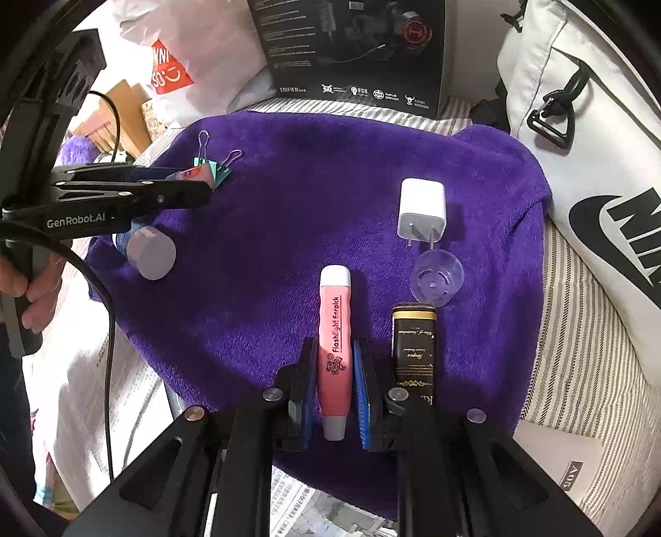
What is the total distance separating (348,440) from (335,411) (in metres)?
0.019

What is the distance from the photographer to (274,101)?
27.4 centimetres

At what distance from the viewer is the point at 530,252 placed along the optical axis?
107mm

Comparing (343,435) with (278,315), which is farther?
(278,315)

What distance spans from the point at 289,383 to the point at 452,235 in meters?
0.128

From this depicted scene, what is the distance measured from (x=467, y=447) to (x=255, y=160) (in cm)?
24.6

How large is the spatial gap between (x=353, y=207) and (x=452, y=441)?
14.7cm

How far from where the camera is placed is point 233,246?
16.7 centimetres

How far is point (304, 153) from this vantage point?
19.4 cm

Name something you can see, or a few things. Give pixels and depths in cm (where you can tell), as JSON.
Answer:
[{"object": "pink flashlight earpick", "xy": [336, 343], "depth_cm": 11.5}, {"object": "clear cap", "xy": [437, 277]}, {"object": "white charger plug", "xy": [422, 211], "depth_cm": 12.9}, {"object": "black-gold box", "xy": [414, 347], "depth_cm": 11.5}, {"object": "teal binder clip", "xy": [216, 168], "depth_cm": 18.9}, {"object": "blue Vaseline tube", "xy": [145, 252], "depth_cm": 14.3}]

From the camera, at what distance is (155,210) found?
11.7 centimetres

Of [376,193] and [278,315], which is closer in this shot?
[278,315]

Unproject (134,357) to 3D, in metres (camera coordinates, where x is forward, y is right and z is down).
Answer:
(0.148, -0.160, 0.061)

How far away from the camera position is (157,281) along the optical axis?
0.546 feet

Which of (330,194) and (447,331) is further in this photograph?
(330,194)

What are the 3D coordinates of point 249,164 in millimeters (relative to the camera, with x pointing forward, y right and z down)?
(206, -79, -107)

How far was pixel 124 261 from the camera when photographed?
182 mm

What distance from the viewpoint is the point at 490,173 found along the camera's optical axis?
136mm
